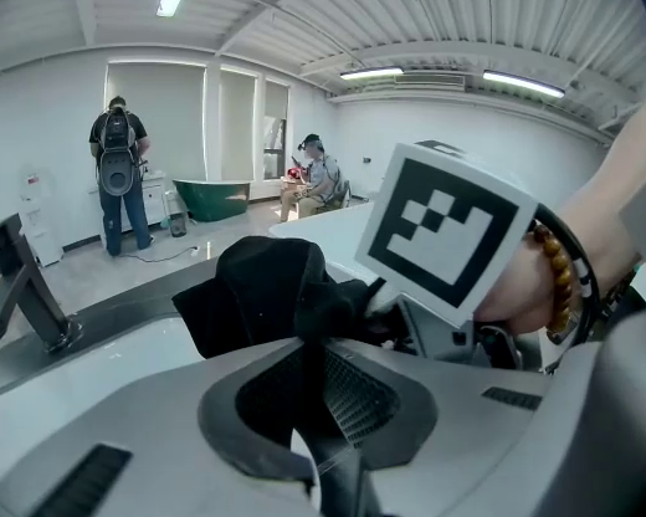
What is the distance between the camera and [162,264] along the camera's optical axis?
1493 mm

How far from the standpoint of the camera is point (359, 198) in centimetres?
475.5

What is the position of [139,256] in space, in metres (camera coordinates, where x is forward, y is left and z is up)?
(1.525, 1.992, -0.006)

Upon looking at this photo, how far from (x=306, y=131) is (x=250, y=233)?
316.1cm

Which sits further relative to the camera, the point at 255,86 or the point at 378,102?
the point at 378,102

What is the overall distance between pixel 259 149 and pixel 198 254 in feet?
8.788

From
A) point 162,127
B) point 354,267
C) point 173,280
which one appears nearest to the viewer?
point 173,280

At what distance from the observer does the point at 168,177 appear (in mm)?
2259

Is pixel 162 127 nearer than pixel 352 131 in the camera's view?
Yes

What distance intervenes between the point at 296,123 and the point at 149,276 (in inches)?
161.88

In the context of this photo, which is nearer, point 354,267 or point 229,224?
point 354,267

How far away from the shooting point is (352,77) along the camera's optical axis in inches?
100.88

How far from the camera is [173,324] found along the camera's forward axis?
0.212 meters

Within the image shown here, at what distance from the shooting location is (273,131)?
11.335ft

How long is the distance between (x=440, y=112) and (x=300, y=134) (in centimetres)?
311.2

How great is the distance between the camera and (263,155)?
3.530 meters

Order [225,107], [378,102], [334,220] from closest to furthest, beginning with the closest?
[334,220] < [225,107] < [378,102]

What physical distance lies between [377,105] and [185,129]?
4.084 meters

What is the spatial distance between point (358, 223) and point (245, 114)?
3.365m

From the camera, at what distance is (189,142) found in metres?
2.298

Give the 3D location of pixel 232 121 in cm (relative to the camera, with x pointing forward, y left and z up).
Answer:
(267.7, 160.5, 248.3)

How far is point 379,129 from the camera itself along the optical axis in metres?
3.806

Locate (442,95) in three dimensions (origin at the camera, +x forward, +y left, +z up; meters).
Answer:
(2.446, -2.281, 2.974)
